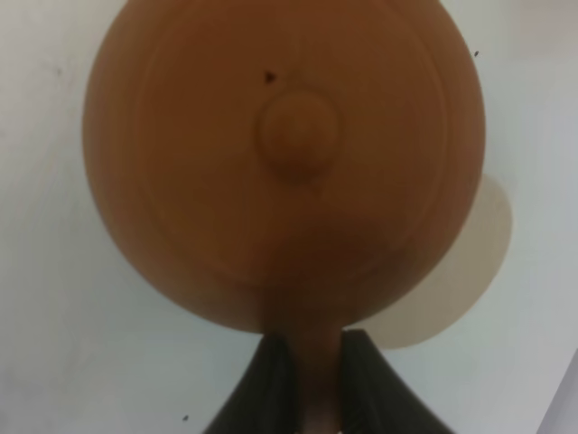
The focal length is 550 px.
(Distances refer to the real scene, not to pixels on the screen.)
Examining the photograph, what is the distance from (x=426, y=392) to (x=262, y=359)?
13.16 inches

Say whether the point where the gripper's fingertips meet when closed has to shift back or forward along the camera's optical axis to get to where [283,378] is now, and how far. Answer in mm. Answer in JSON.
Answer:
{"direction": "back", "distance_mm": 24}

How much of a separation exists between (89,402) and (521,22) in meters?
0.285

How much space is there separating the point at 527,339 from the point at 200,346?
0.285 metres

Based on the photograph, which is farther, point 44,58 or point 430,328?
point 430,328

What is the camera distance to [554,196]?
37.1 centimetres

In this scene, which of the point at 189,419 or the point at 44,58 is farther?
the point at 189,419

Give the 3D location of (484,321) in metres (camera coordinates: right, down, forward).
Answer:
(0.138, 0.074, 0.395)

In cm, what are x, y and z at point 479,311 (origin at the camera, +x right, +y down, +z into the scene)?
(13.1, 6.5, 38.5)

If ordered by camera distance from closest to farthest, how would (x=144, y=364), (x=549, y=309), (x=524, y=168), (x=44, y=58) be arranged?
1. (x=44, y=58)
2. (x=144, y=364)
3. (x=524, y=168)
4. (x=549, y=309)

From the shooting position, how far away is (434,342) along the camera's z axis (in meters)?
0.376

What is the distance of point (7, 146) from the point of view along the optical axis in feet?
0.639

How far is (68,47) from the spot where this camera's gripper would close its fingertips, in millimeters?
138

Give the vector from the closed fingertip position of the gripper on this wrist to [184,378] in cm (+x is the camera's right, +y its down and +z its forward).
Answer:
(-5.8, 5.3, 16.7)

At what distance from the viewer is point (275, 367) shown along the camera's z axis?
99mm

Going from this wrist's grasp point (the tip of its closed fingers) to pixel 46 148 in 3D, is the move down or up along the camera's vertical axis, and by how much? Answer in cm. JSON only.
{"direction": "up", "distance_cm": 5.5}

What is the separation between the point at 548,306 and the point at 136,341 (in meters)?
0.325

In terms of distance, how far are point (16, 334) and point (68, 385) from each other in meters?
0.039

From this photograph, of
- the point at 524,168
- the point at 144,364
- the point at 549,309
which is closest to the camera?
the point at 144,364

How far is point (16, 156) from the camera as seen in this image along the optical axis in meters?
0.198

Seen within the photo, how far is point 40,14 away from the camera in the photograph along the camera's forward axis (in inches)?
7.17

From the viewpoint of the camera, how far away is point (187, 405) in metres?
0.297

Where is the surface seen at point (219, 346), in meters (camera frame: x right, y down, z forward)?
(-0.037, 0.067, 0.289)

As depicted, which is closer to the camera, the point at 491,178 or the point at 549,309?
the point at 491,178

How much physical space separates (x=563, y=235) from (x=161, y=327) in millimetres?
293

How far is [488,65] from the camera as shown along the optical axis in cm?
28.7

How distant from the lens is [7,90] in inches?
7.37
